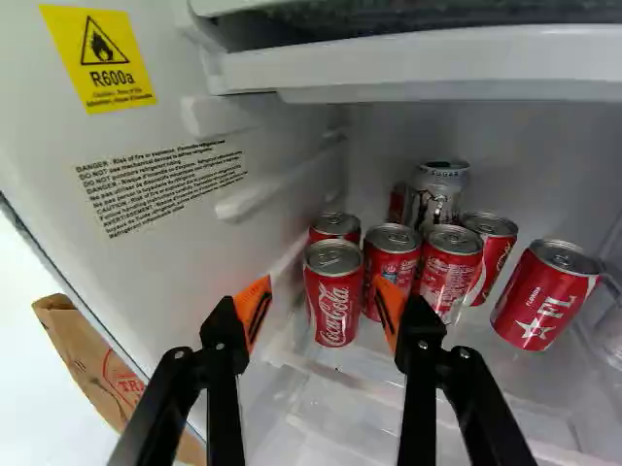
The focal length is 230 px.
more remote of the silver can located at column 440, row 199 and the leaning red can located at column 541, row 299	the silver can
